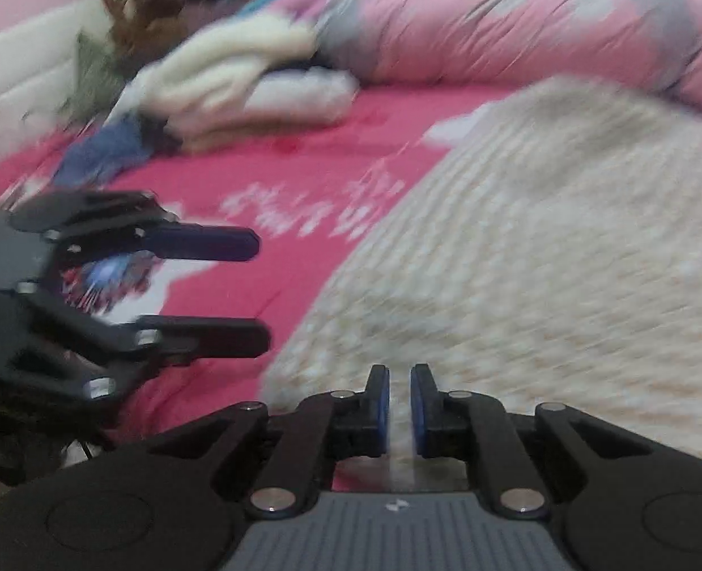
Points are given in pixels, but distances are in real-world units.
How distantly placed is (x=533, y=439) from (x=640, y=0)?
848mm

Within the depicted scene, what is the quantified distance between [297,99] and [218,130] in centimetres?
13.1

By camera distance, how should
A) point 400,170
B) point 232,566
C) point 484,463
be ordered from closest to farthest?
point 232,566
point 484,463
point 400,170

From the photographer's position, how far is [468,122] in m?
0.555

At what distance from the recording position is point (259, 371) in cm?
23.4

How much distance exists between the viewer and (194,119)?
575mm

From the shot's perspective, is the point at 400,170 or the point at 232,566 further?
the point at 400,170

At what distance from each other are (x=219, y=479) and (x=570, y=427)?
66 millimetres

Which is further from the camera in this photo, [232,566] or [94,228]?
[94,228]

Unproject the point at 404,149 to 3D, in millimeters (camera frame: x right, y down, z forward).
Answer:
(64, -166, 495)

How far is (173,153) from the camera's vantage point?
0.621 meters

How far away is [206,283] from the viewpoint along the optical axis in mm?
313

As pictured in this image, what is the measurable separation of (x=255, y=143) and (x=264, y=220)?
0.867ft

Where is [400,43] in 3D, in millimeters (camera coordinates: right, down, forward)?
(81, -437, 673)

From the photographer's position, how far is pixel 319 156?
0.516m

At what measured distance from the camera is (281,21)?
586 mm

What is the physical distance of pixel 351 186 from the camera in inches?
16.59

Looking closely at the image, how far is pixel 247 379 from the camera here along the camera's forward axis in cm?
23.1

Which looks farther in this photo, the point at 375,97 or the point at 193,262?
the point at 375,97

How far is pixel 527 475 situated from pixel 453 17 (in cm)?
77.3

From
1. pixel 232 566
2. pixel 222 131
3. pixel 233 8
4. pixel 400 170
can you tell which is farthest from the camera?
pixel 233 8

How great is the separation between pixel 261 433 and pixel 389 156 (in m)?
0.442

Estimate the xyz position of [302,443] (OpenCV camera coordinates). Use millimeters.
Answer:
(-9, 29, 75)
